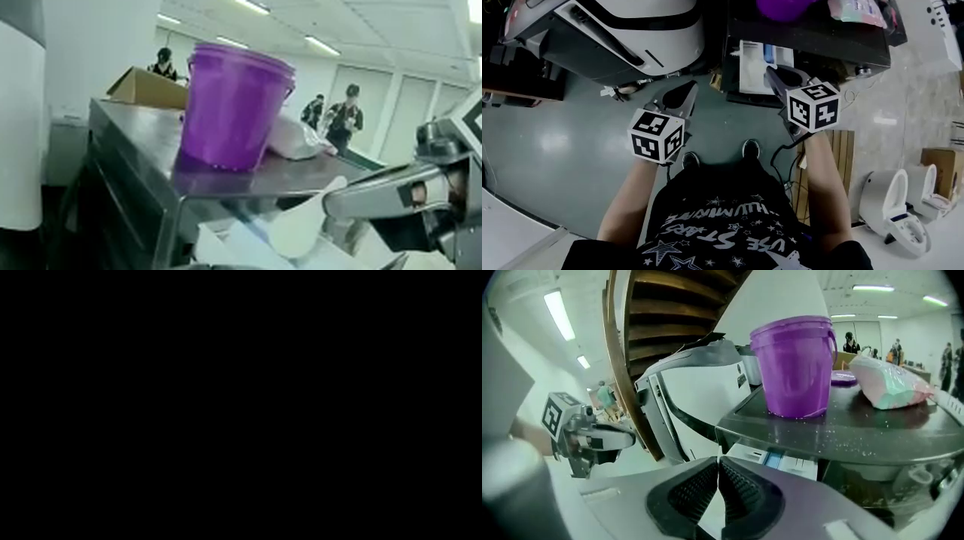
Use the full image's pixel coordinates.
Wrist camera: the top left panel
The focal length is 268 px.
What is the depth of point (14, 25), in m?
0.27
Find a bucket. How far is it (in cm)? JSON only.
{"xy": [237, 107], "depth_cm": 36.5}
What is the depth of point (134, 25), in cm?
161.8
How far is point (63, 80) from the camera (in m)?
1.45
